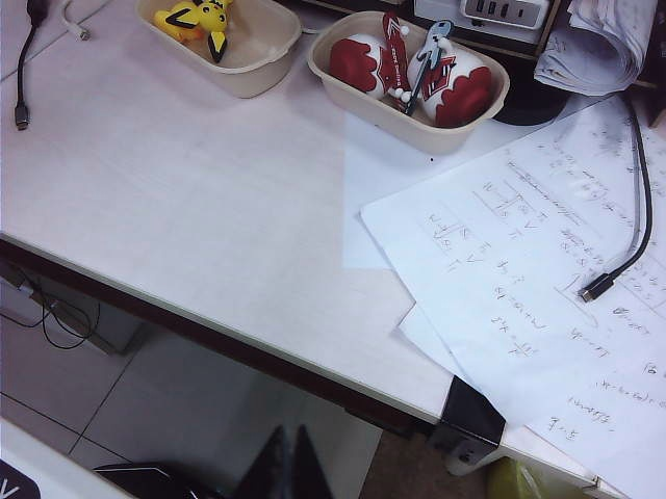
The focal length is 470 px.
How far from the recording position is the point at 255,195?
0.432 m

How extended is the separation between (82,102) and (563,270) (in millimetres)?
497

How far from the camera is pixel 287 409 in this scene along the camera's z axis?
3.567 ft

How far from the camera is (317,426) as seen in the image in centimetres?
104.0

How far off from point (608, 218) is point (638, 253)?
0.042 meters

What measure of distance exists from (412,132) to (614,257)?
198 millimetres

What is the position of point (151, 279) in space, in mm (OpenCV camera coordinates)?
(-155, 26, 391)

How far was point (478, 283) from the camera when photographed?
381 millimetres

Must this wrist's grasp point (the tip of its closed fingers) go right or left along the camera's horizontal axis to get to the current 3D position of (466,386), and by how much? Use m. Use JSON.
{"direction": "right", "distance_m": 0.100}

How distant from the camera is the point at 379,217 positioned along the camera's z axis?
416 mm

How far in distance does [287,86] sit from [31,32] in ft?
1.068

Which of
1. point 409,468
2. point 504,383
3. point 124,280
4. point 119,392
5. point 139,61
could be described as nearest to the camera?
point 504,383

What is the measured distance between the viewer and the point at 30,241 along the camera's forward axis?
41.3 centimetres

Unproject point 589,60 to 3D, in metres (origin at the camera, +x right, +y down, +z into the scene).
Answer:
(0.222, -0.166, 0.420)

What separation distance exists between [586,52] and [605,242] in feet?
0.561

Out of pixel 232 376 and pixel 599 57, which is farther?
pixel 232 376

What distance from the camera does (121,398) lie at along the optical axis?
3.699ft

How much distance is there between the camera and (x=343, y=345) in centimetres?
35.7

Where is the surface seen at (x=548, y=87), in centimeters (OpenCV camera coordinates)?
(20.5, -15.7, 46.6)

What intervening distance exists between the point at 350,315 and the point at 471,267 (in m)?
0.108

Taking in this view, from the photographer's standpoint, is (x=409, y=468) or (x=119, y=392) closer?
(x=409, y=468)

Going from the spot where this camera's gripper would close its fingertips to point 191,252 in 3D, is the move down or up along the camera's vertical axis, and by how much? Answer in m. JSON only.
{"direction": "up", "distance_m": 0.034}

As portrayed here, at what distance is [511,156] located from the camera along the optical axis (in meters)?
0.447

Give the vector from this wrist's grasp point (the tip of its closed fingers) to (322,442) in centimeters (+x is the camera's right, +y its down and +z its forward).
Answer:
(-2.8, 38.2, 92.6)

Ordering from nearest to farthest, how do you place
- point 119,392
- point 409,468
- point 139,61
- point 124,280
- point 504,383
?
point 504,383
point 124,280
point 139,61
point 409,468
point 119,392

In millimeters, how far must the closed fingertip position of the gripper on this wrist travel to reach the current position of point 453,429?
265

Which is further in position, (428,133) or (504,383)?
(428,133)
